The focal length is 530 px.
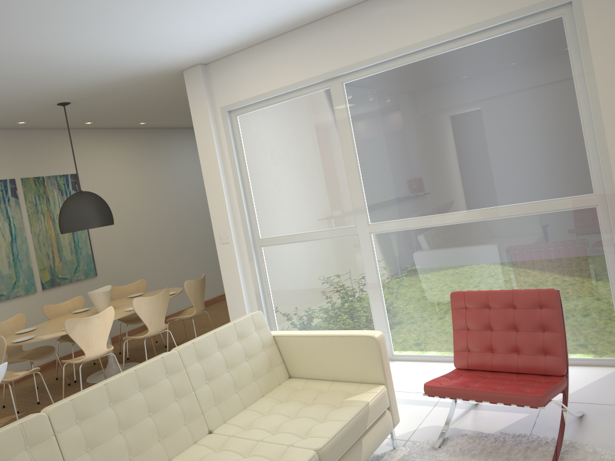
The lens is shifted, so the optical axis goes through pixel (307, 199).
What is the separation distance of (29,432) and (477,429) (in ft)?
8.36

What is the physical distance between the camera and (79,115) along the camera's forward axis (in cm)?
697

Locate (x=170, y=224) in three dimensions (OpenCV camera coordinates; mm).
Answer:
(-2313, 423, 8963)

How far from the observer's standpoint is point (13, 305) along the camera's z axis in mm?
6684

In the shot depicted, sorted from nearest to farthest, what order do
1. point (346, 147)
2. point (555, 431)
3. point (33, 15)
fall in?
1. point (555, 431)
2. point (33, 15)
3. point (346, 147)

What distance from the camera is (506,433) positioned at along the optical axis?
3215mm

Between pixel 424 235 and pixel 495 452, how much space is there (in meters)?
1.93

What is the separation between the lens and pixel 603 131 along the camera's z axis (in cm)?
371

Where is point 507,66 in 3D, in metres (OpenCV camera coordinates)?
(1.53, -1.02, 4.06)

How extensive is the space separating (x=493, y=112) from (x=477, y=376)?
2.01 meters

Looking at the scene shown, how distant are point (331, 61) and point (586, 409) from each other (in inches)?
131

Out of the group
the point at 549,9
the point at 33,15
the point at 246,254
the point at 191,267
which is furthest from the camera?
the point at 191,267

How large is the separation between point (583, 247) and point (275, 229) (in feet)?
9.24

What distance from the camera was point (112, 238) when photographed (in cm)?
801

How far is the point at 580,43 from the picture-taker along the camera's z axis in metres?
3.73

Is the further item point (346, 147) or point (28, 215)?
point (28, 215)

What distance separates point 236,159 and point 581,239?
3.30m

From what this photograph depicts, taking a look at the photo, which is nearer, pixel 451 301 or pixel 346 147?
pixel 451 301

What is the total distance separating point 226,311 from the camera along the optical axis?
8580 mm

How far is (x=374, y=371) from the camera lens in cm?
325

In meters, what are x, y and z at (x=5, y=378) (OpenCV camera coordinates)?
(-2.89, 1.72, 5.09)

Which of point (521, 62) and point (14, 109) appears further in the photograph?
point (14, 109)

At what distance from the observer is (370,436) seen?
297cm
